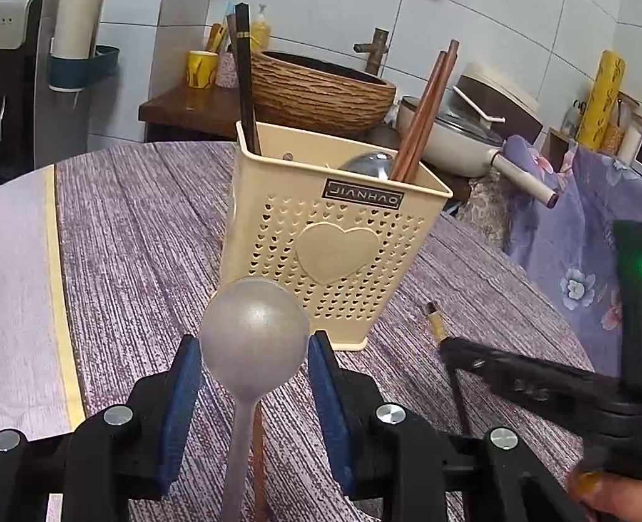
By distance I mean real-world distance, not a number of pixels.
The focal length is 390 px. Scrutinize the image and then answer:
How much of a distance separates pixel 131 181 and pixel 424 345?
38.9cm

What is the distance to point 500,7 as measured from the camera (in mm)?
979

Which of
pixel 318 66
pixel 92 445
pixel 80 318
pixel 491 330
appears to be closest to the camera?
pixel 92 445

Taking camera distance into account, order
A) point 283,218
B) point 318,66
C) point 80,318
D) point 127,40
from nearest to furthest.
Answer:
point 283,218 < point 80,318 < point 127,40 < point 318,66

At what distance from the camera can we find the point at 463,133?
2.559 ft

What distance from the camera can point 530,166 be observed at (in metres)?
0.79

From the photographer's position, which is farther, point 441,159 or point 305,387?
point 441,159

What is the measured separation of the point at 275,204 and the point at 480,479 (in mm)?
179

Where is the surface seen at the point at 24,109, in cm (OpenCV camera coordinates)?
(-54.6, -28.7, 51.9)

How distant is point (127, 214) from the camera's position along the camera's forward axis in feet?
1.22

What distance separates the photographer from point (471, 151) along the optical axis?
796 millimetres

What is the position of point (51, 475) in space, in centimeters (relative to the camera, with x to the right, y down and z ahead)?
(-5.3, 4.7, 5.6)

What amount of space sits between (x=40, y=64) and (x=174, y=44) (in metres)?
0.40

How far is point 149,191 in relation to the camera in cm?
42.8

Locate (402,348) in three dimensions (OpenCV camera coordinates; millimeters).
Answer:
(76, 80, 340)

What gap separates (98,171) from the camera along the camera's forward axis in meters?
0.43

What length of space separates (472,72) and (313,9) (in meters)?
0.52

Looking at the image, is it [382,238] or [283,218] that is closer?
[283,218]

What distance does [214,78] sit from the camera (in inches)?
38.93

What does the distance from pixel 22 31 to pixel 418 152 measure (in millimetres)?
669

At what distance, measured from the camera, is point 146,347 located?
254 millimetres

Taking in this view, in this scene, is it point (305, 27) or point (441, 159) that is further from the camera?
point (305, 27)

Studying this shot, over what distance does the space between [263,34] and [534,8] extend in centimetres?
95.4
